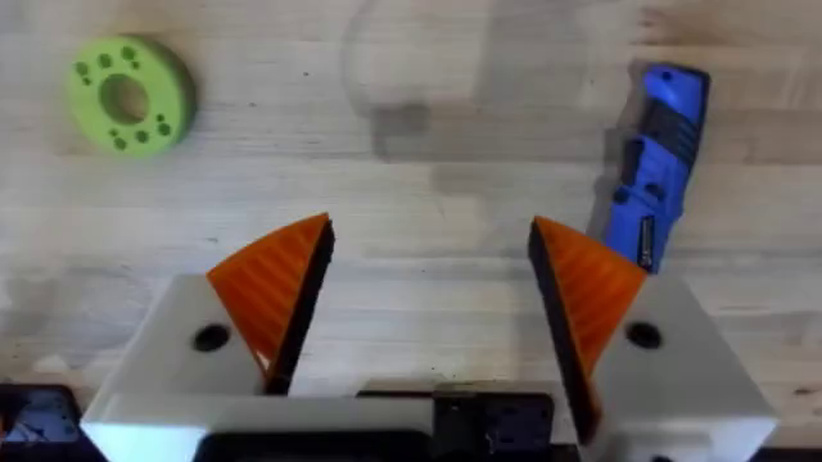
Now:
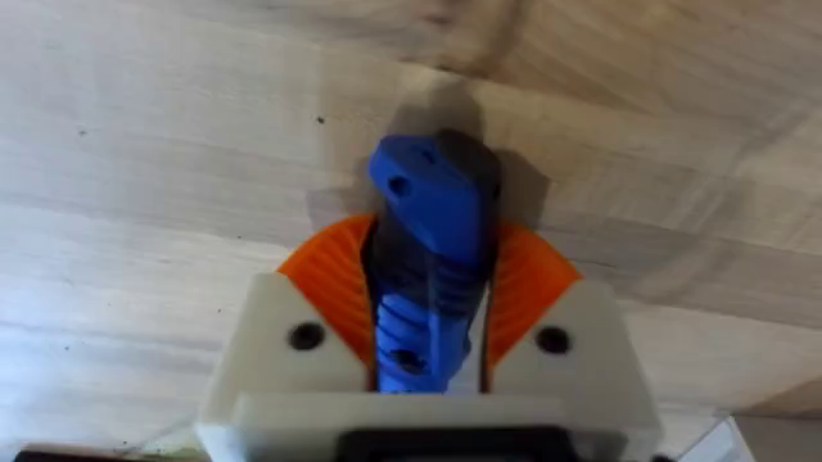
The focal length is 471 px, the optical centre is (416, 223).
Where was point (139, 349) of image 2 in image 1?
[459, 275]
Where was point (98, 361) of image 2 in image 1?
[432, 291]
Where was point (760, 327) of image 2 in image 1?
out of view
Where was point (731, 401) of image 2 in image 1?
out of view
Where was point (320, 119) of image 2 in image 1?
[578, 83]
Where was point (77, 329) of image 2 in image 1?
[427, 263]
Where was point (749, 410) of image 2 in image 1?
out of view
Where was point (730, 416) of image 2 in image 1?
out of view
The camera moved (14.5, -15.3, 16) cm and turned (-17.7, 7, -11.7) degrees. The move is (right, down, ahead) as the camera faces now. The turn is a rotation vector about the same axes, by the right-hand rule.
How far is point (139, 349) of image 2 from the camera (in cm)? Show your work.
Match in image 1: (459, 275)
Lens distortion: small
With the camera's turn undone = (459, 275) rotated by (17.7, -7, 11.7) degrees = (405, 131)
Disparity in x = 405 - 139 = 266 px
Pixels from centre = 405 - 416 = -11 px
Depth = (focal length · move right - pixels from centre · move ahead) / disparity = (471 · 14.5 - (-11) · 16) / 266 = (6829.5 - (-176)) / 266 = 7005.5 / 266 = 26.3 cm
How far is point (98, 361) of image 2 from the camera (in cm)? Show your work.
Match in image 1: (432, 291)
Lens distortion: small
With the camera's turn undone = (432, 291) rotated by (17.7, -7, 11.7) degrees = (375, 141)
Disparity in x = 375 - 98 = 277 px
Pixels from centre = 375 - 416 = -41 px
Depth = (focal length · move right - pixels from centre · move ahead) / disparity = (471 · 14.5 - (-41) · 16) / 277 = (6829.5 - (-656)) / 277 = 7485.5 / 277 = 27.0 cm
